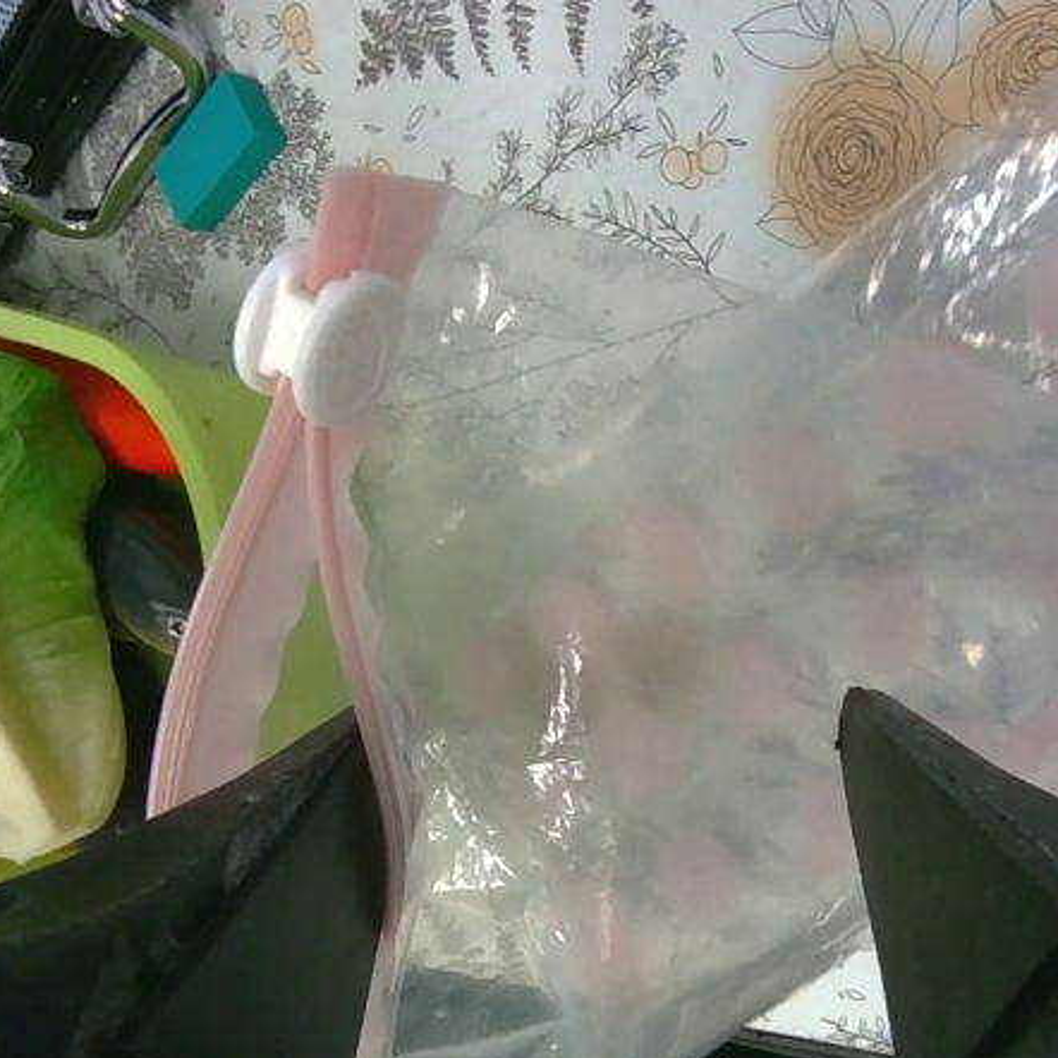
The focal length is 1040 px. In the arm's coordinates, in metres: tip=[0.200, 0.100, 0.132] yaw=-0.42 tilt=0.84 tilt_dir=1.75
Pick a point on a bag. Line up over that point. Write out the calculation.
Bag: at (666, 503)
Where the gripper would land: (906, 568)
Gap right in the picture ~ -0.058 m
Gap up in the picture ~ 0.014 m
Picture right, in the arm's axes = (cos(yaw), sin(yaw)) = (cos(-0.42), sin(-0.42)) = (0.913, -0.408)
Picture up, in the arm's axes = (-sin(yaw), cos(yaw)) = (0.408, 0.913)
Move = gap right * picture right + gap up * picture up = -0.058 * (0.913, -0.408) + 0.014 * (0.408, 0.913) = (-0.047, 0.036) m
Target = tip + move = (0.200, 0.100) + (-0.047, 0.036) = (0.153, 0.136) m
Length of the move = sqrt((-0.047)**2 + 0.036**2) = 0.059 m
Lined up before moving (within 0.02 m)? 0.059 >= 0.02, so no
